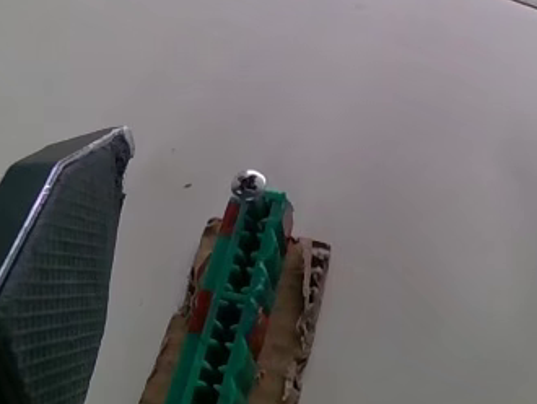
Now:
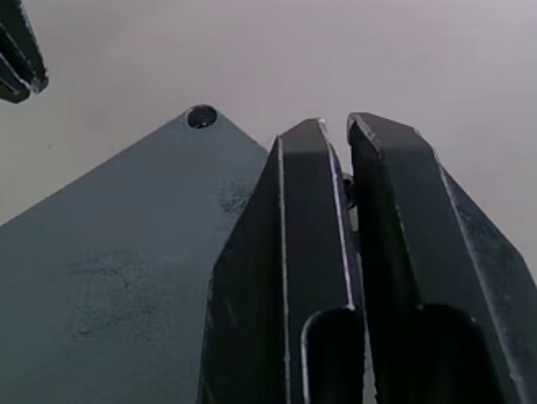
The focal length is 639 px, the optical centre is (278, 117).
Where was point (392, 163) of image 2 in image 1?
on the gripper
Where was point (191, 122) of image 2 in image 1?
out of view
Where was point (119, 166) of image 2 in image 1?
out of view
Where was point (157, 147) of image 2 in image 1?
out of view
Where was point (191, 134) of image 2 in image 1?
out of view
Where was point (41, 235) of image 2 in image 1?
out of view
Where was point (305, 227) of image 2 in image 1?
on the gripper
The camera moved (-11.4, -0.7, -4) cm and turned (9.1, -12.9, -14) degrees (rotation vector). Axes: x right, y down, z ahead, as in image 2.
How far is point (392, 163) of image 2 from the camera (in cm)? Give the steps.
Same point in image 1: it moves with the camera, so can't triangulate
Depth ≈ 7.5 cm
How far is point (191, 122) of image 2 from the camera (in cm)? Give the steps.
Same point in image 1: out of view, so can't triangulate
Depth ≈ 14.6 cm
